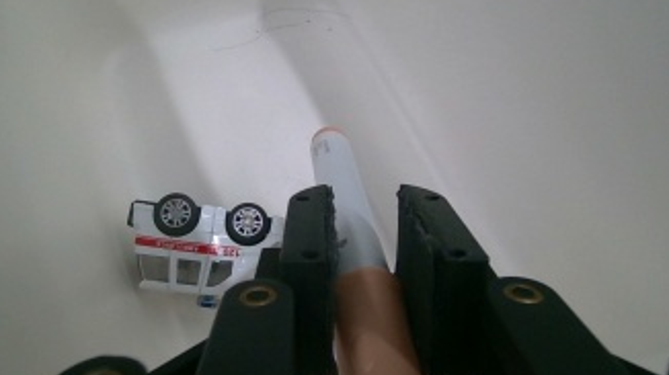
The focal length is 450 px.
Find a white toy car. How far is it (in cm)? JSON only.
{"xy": [200, 242], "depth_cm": 17.8}
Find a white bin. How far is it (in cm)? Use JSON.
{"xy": [532, 74], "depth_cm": 18.2}
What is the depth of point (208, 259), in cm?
17.8
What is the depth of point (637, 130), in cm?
15.1
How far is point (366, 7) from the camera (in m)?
0.259
